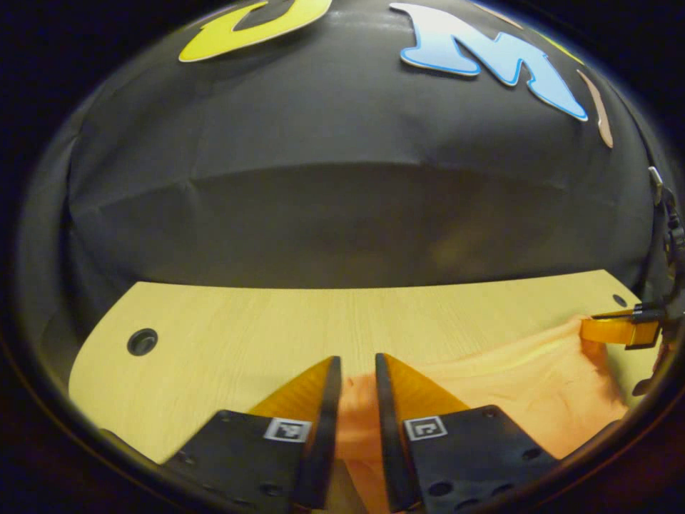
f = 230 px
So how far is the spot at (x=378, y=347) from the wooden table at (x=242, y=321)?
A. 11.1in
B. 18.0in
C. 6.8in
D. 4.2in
C
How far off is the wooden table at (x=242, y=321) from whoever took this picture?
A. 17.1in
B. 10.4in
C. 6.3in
B
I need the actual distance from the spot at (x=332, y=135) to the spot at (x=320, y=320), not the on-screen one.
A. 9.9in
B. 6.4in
A
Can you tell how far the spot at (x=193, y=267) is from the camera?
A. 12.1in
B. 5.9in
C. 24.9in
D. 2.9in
A
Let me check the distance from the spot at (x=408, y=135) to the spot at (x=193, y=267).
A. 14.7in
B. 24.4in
A
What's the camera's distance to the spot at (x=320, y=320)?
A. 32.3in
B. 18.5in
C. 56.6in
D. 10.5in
D
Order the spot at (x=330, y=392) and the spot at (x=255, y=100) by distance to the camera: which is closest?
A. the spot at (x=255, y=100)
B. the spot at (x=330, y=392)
B
